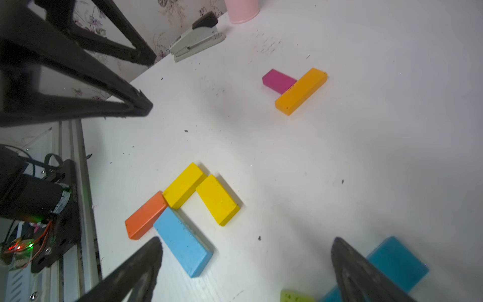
The vertical component of the magenta block at column 275, row 80's offset from the gripper axis, in the wrist image, is 5.7 cm up.
You point straight at the light blue block at column 192, row 253 after moving 5.9 cm left and 9.7 cm down.
Seen from the wrist camera, the yellow block at column 294, row 97 is offset from the fingertips by 8.0 cm right.
In the gripper's forward direction, the gap from the tips to the magenta block at column 275, row 80 measures 25.8 cm.
